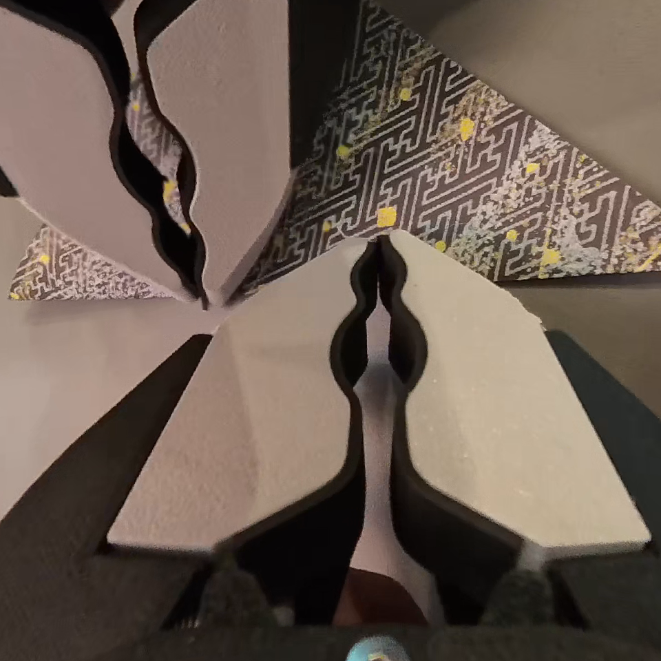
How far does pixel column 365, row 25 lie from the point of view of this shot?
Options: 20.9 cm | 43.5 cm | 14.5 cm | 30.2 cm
14.5 cm
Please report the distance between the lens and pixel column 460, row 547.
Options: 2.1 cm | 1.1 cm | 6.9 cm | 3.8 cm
6.9 cm
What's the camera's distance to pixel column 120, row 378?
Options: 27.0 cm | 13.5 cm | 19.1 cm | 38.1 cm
19.1 cm
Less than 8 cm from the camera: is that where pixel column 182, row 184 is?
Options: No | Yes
No
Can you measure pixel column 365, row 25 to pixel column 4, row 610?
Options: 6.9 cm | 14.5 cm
14.5 cm
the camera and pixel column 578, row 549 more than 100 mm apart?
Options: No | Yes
No
